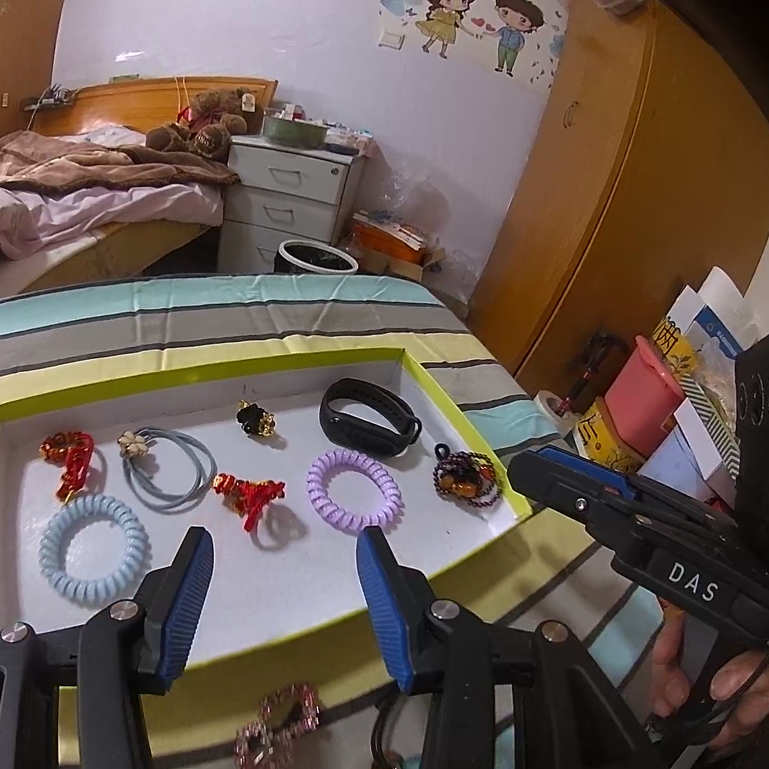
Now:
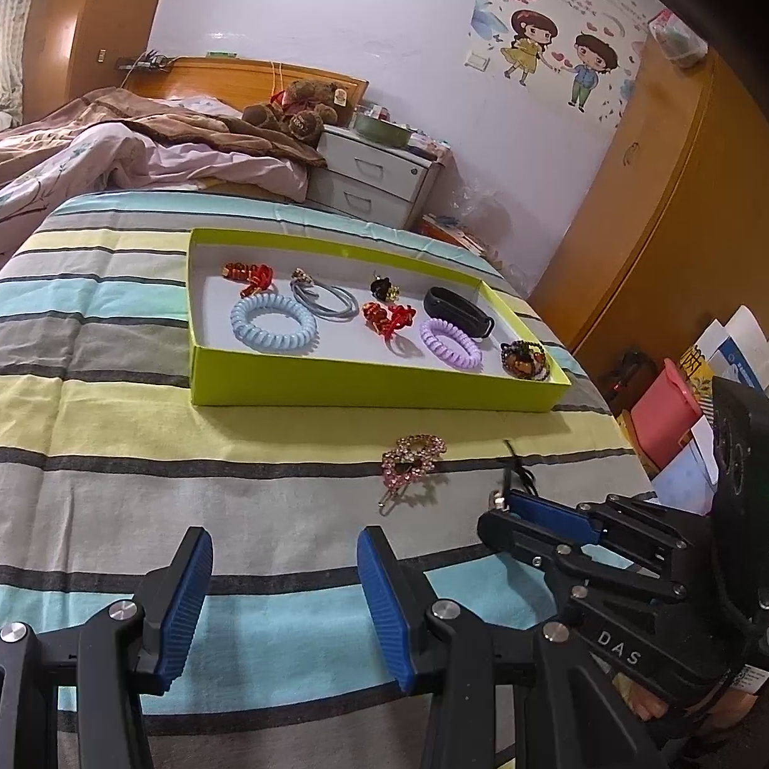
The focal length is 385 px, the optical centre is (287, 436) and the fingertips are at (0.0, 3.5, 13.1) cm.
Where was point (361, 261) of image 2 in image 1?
[222, 379]
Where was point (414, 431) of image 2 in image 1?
[280, 682]
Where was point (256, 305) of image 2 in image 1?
[71, 519]
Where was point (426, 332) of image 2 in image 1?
[314, 489]
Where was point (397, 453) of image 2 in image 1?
[252, 730]
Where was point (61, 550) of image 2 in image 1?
out of view
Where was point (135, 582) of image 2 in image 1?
out of view
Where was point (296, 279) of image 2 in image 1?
[125, 449]
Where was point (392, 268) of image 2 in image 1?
[269, 375]
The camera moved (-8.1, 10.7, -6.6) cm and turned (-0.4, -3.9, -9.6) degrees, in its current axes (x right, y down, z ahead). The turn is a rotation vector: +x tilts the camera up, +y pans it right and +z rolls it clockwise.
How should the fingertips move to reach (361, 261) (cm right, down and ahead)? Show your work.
Match in image 1: (222, 379)
Lens distortion: too large to triangulate
Depth ≈ 29.6 cm
Right of the camera ≈ 6.2 cm
Down from the camera ≈ -14.8 cm
From the fingertips = (right, down, depth) - fingertips = (6.2, -14.8, 29.6) - (0.0, 3.5, 13.1) = (6.2, -18.3, 16.5) cm
Between the fingers? no
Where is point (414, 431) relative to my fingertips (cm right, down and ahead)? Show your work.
Match in image 1: (280, 682)
Lens distortion: too large to triangulate
Depth ≈ 20.9 cm
Right of the camera ≈ 7.1 cm
Down from the camera ≈ -0.3 cm
From the fingertips = (right, down, depth) - fingertips = (7.1, -0.3, 20.9) - (0.0, 3.5, 13.1) = (7.1, -3.8, 7.8) cm
Between the fingers? no
